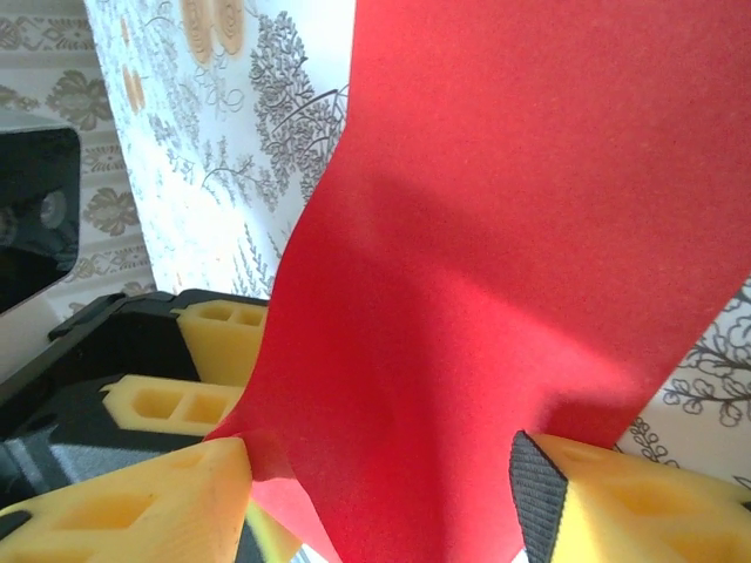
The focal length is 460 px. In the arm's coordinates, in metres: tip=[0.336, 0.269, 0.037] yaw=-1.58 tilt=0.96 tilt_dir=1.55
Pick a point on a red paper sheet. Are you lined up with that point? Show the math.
Red paper sheet: at (522, 235)
Spot straight below the gripper: (460, 413)
Offset right in the image ~ 0.008 m
Offset up in the image ~ 0.044 m
Image right, in the arm's axes = (cos(yaw), sin(yaw)) = (cos(-1.58), sin(-1.58)) = (-0.009, -1.000)
Image up, in the arm's axes = (-sin(yaw), cos(yaw)) = (1.000, -0.009)
Move = offset right * image right + offset up * image up = 0.008 * (-0.009, -1.000) + 0.044 * (1.000, -0.009) = (0.044, -0.008) m
Target = tip + move = (0.336, 0.269) + (0.044, -0.008) = (0.380, 0.261) m
Length of the move = sqrt(0.044**2 + (-0.008)**2) = 0.045 m
Lined up (within 0.02 m)? 0.045 >= 0.02, so no
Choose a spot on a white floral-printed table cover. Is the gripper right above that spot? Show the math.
White floral-printed table cover: at (228, 88)
Spot straight below the gripper: (460, 413)
Offset right in the image ~ -0.146 m
Offset up in the image ~ 0.067 m
Image right, in the arm's axes = (cos(yaw), sin(yaw)) = (cos(-1.58), sin(-1.58)) = (-0.009, -1.000)
Image up, in the arm's axes = (-sin(yaw), cos(yaw)) = (1.000, -0.009)
Move = offset right * image right + offset up * image up = -0.146 * (-0.009, -1.000) + 0.067 * (1.000, -0.009) = (0.068, 0.145) m
Target = tip + move = (0.336, 0.269) + (0.068, 0.145) = (0.404, 0.414) m
Length of the move = sqrt(0.068**2 + 0.145**2) = 0.160 m
Lined up (within 0.02 m)? 0.160 >= 0.02, so no
